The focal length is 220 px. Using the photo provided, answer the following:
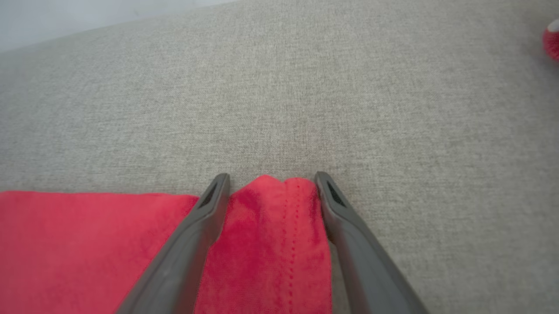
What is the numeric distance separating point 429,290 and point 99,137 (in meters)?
0.186

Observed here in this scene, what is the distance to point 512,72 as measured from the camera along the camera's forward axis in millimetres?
105

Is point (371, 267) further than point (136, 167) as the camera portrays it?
No

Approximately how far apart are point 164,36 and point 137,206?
0.461 feet

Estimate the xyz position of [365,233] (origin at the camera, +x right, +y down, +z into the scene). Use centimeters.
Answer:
(2.9, 2.0, 7.2)

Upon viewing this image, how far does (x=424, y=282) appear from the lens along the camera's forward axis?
77 millimetres

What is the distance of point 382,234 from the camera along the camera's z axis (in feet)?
0.279

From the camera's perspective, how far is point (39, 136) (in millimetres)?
139

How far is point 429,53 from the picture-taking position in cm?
11.7

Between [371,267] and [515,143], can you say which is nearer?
[371,267]

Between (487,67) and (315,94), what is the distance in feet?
0.306

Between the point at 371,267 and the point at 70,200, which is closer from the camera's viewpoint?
the point at 371,267

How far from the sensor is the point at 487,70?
10.8 centimetres

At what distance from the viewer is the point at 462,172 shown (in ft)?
0.294

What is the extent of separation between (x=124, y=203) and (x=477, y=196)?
0.532 ft

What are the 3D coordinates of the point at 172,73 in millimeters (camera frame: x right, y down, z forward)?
(-71, -67, 142)

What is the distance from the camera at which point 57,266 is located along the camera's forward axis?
0.322ft

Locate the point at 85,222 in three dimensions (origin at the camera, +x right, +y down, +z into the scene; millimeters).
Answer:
(-99, 25, 106)

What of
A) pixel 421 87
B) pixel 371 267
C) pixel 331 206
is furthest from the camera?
pixel 421 87

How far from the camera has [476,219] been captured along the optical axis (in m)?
0.082

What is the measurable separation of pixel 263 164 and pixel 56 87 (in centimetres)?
19.0

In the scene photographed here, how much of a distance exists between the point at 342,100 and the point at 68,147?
16.8 cm

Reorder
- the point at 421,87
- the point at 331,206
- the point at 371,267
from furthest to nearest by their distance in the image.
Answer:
the point at 421,87
the point at 331,206
the point at 371,267
